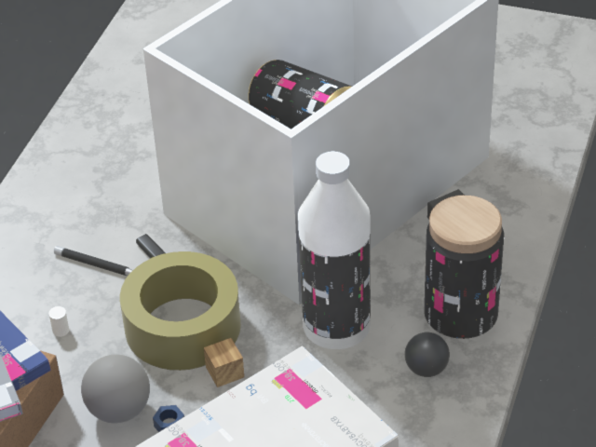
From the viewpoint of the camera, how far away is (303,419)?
1.470 meters

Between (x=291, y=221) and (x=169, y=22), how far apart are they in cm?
51.2

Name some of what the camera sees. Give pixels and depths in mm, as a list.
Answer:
- cap (59, 321): 1576 mm
- jar (463, 266): 1494 mm

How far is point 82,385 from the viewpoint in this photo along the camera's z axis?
148.4 cm

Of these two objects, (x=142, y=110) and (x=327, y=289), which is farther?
(x=142, y=110)

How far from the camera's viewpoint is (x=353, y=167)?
156.2 cm

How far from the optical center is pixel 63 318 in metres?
1.577

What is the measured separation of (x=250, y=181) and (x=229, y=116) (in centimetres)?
7.1

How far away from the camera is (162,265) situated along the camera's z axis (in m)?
1.589

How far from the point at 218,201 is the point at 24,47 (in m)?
1.759

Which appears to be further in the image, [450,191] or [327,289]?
[450,191]

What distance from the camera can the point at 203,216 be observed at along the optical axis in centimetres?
165.4

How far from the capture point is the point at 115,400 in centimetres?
146.5

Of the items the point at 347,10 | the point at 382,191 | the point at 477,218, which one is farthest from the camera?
the point at 347,10

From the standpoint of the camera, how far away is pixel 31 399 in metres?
1.470

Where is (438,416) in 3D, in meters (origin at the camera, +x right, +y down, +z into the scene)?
(0.131, 0.180, 1.500)

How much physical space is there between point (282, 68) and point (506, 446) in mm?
1025

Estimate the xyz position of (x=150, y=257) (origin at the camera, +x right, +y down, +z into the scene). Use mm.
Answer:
(-152, 35, 1660)
